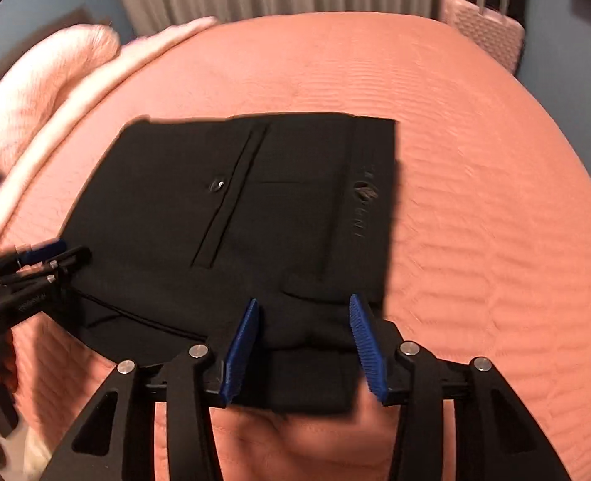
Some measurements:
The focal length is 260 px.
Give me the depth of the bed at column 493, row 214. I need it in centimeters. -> The depth is 17.6 cm.
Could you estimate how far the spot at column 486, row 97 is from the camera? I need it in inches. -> The camera is 11.7 in from the spot at column 486, row 97.
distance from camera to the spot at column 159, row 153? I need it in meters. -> Roughly 0.227 m.
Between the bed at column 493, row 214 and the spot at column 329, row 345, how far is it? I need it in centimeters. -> About 18.2 cm, straight-line.
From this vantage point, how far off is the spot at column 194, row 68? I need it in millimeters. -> Somewhere near 466 mm.
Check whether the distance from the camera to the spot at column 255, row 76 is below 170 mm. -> No.
